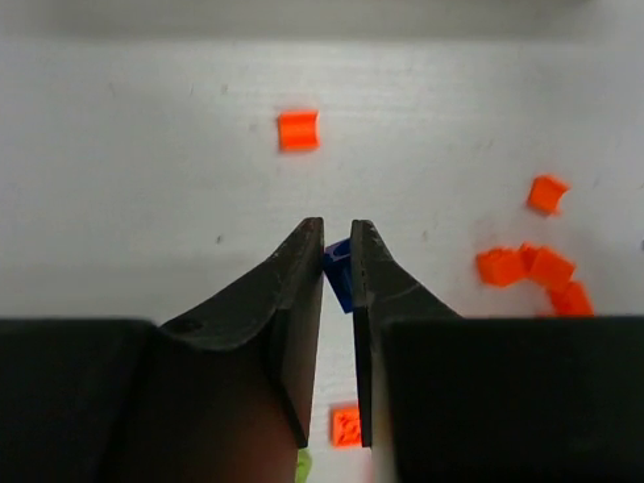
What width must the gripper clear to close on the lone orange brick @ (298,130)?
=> 1.7 cm.
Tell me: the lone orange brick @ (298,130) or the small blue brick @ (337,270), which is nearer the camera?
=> The small blue brick.
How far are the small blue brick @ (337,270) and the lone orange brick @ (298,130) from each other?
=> 9.2 cm.
